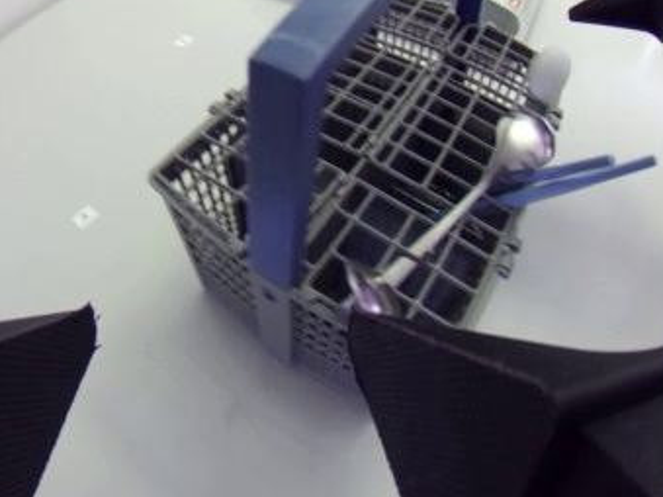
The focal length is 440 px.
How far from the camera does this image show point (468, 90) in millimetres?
220

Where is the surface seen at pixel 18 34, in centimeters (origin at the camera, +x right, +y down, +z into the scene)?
(-40.6, -28.7, 43.1)

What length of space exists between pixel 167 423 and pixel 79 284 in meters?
0.120

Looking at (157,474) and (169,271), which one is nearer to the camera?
(157,474)

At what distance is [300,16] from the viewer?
0.320 ft

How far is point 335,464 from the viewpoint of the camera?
0.238 metres

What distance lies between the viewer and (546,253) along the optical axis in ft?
1.040

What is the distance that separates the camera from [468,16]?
9.74 inches

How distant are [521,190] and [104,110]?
36.2 cm

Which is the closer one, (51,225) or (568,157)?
(51,225)

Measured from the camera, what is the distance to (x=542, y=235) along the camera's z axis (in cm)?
32.5

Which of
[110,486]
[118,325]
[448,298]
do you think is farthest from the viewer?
[118,325]

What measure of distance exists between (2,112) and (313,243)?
0.407m

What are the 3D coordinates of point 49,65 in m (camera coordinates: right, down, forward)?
(-0.311, -0.207, 0.395)

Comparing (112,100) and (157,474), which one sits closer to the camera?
(157,474)

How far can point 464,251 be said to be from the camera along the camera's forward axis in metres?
0.176

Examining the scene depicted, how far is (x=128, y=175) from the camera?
1.069 ft

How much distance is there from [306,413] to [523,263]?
0.617 feet

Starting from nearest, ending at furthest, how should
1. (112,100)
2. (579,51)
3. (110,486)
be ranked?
(110,486) → (112,100) → (579,51)

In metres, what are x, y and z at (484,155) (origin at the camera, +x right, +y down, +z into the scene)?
(0.075, -0.042, 0.203)

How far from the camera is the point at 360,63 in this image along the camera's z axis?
230 millimetres

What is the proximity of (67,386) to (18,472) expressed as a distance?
2.4 cm

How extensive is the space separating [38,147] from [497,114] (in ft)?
1.240
